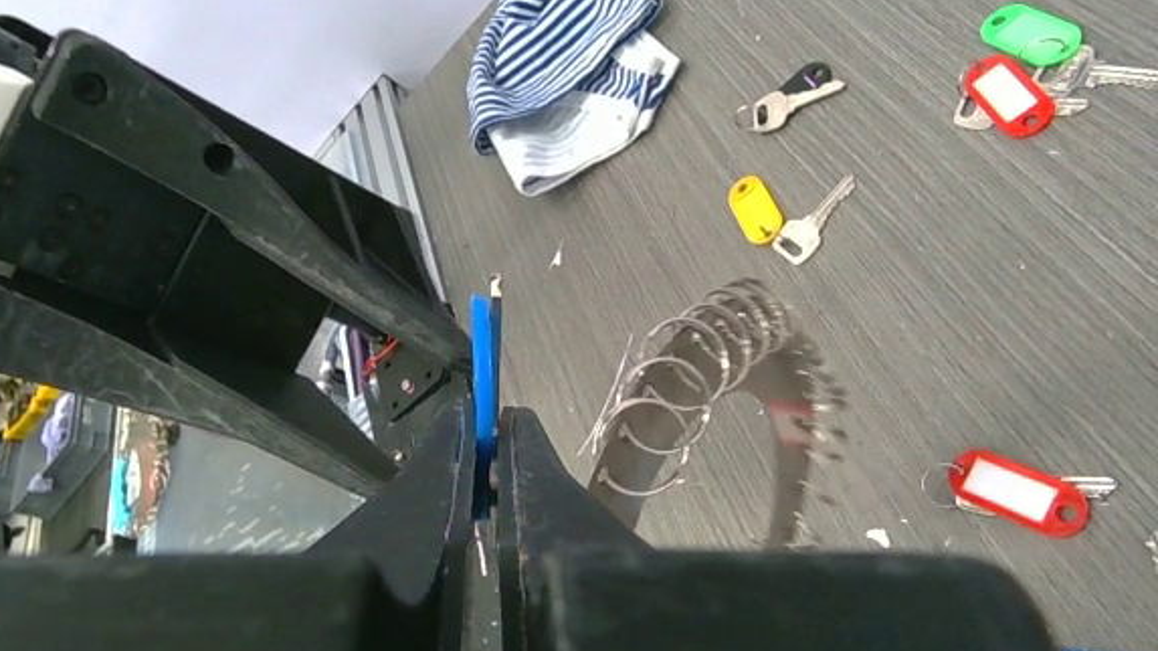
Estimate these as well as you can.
Quick check: width of the red-tagged key located at (989, 480)?
=> About 2.1 centimeters.
Quick check: width of the green tag located at (1025, 33)?
=> About 2.5 centimeters.
How long is the green tag located at (1025, 33) physically?
=> Roughly 4.4 centimeters at its longest.
How far is the yellow-tagged key located at (756, 211) from me, looking through this camera?
=> Its depth is about 44.0 centimeters.
Next, the distance between the green tag located at (1025, 33) and the yellow-tagged key located at (756, 211).
=> The distance is about 14.6 centimeters.
